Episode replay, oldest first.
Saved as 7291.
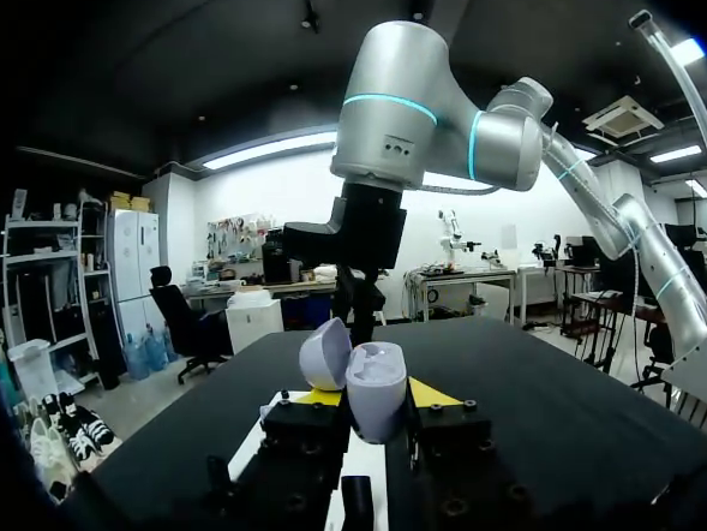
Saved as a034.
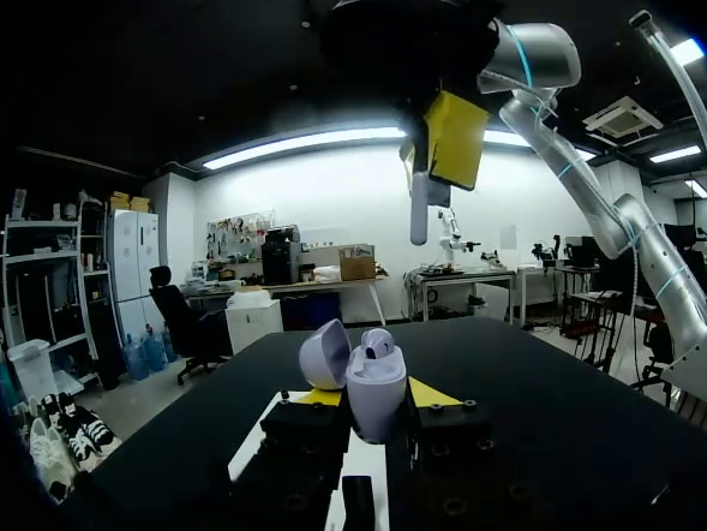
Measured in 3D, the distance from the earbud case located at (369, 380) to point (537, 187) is 3.96 metres.
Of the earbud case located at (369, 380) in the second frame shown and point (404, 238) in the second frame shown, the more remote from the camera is point (404, 238) in the second frame shown.
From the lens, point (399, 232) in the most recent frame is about 3.07 metres away.
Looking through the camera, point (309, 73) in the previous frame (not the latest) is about 2.40 metres away.
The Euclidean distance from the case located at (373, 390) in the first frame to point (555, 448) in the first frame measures 0.23 metres.
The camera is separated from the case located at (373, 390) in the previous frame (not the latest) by 0.09 metres.
